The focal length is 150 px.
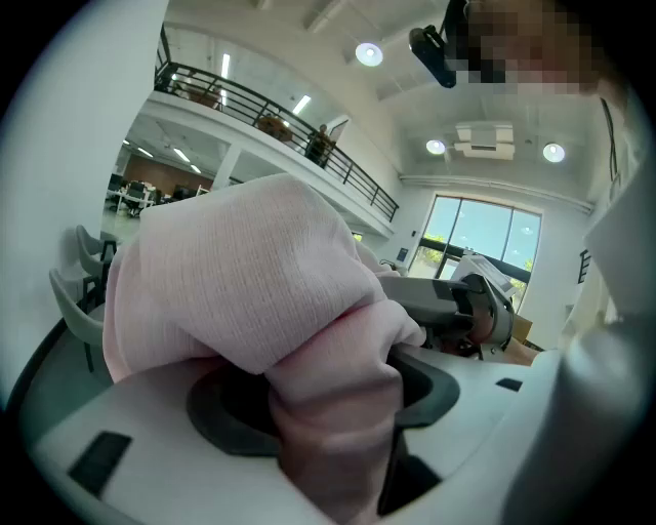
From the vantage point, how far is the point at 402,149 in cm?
471.9

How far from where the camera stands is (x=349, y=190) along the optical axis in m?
4.04

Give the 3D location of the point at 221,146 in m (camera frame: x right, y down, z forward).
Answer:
(-2.431, -2.769, 2.679)

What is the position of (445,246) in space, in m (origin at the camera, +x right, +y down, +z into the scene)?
(3.862, -0.599, 4.326)

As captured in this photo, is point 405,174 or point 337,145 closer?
point 337,145

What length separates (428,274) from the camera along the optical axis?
457.3 centimetres

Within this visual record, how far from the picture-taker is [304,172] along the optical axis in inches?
130.47

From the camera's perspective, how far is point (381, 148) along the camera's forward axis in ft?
14.68

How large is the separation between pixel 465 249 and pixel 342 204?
4.03 meters

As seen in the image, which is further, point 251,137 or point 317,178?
point 317,178

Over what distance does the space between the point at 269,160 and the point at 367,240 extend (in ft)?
15.54

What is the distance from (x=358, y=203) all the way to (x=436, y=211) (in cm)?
301.2

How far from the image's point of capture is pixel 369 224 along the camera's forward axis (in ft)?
16.19

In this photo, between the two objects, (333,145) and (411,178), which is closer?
(333,145)

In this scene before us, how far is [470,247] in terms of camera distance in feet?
12.25

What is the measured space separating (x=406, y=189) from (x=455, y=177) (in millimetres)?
2004

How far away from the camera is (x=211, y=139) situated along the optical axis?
2372 mm

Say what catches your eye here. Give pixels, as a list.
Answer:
- garment [246,276]
